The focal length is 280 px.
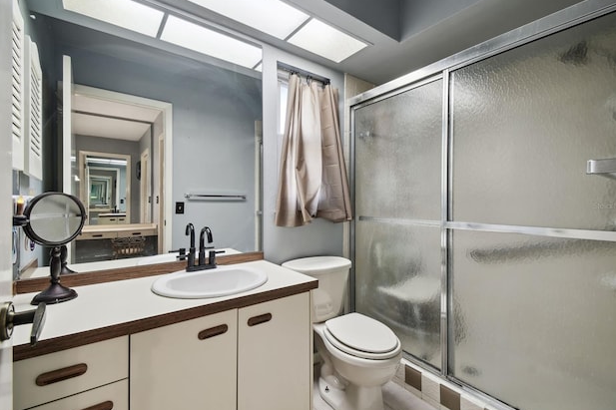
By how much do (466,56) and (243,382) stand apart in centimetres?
191

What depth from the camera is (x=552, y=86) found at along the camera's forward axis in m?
1.23

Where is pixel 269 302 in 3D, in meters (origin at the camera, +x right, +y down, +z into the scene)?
(-0.17, 0.42, 1.19)

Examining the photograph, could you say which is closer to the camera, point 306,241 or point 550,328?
point 550,328

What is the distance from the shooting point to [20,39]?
0.99 meters

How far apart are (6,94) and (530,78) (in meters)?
1.81

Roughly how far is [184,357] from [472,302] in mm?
1422

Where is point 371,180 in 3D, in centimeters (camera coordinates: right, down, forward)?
(48, -19, 210)

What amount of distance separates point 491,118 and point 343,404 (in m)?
1.75

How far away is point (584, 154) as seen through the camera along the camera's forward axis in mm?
1145

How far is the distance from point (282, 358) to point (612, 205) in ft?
4.84

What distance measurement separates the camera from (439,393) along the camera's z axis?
1.58 metres

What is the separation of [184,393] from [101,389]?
25cm

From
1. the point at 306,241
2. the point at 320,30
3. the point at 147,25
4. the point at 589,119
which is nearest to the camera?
the point at 589,119

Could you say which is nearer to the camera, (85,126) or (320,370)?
(85,126)

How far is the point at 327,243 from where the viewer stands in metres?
2.18

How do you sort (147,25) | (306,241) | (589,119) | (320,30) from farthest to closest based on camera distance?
(306,241)
(320,30)
(147,25)
(589,119)

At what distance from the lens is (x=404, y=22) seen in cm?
178

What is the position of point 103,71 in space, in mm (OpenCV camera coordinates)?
(-972, -635, 1330)

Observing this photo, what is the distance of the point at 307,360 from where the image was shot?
131 centimetres

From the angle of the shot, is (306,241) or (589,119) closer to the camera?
(589,119)

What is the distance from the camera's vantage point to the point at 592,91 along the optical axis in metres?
1.12

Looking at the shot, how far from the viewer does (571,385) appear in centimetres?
118
